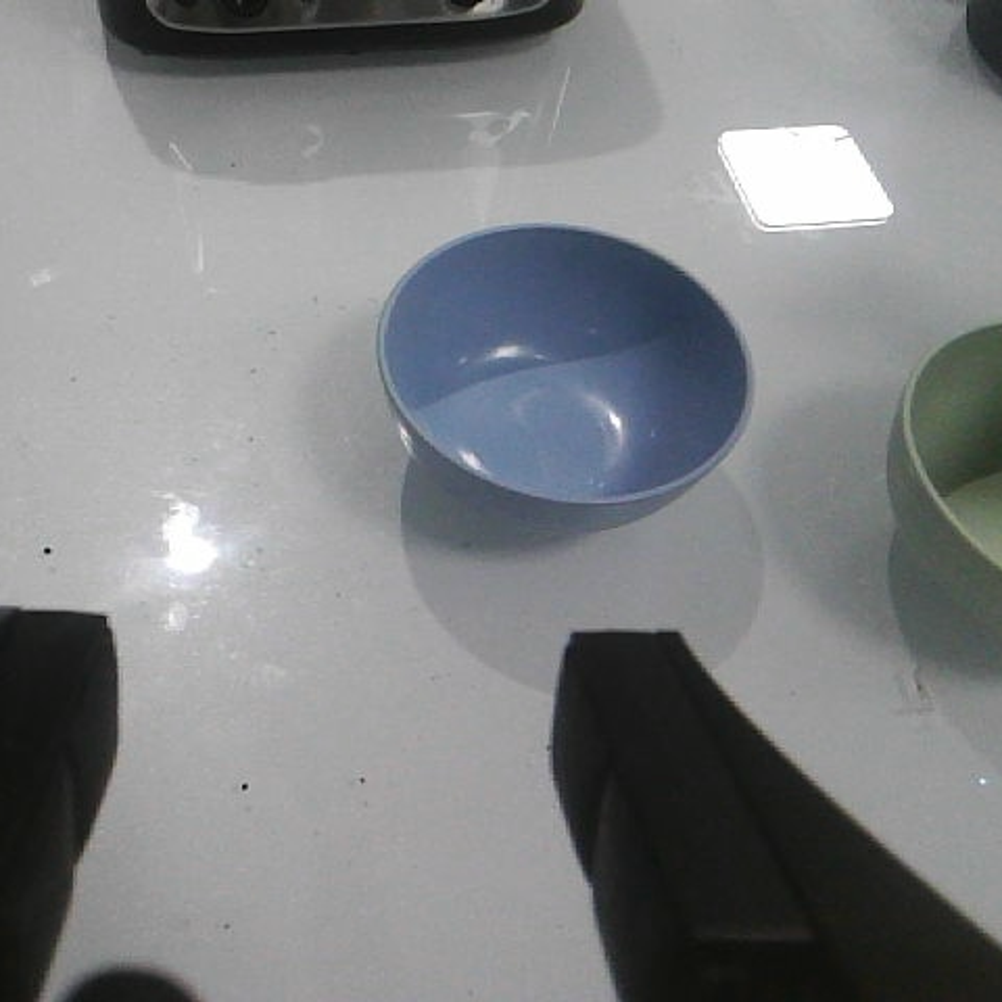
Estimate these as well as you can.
<question>How wide is the blue bowl from the gripper's point of view in mm?</question>
<answer>About 133 millimetres.</answer>
